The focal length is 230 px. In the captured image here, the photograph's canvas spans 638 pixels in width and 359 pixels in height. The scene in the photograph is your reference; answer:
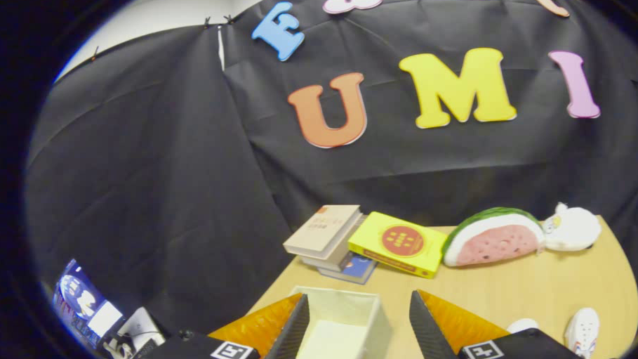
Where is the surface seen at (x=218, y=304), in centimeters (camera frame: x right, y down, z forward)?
(-49.8, 61.9, 80.7)

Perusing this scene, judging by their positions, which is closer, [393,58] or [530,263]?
[530,263]

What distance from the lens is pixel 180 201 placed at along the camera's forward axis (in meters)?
0.801

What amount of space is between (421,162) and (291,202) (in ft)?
2.128

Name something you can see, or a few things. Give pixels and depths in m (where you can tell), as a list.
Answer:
- watermelon plush (495,237): 0.422 m
- white plush (572,225)
- yellow book (397,242): 0.579 m
- bench (538,282): 0.291 m
- storage box (337,346): 0.376 m

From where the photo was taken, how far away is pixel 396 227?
0.629 metres

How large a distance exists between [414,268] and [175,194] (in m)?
0.913

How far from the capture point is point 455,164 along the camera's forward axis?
0.686 metres

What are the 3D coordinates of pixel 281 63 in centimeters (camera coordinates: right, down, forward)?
(-18.9, -58.5, 86.4)

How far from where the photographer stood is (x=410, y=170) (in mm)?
778

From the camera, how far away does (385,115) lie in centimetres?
75.5

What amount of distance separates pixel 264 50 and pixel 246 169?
663mm

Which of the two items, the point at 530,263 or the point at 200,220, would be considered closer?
the point at 530,263

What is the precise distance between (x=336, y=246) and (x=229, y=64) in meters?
1.119

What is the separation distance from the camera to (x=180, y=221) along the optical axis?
2.583 ft

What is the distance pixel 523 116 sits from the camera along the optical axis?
0.495 meters

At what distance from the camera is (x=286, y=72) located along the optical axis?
871 mm

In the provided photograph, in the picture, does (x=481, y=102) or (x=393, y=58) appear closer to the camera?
(x=481, y=102)
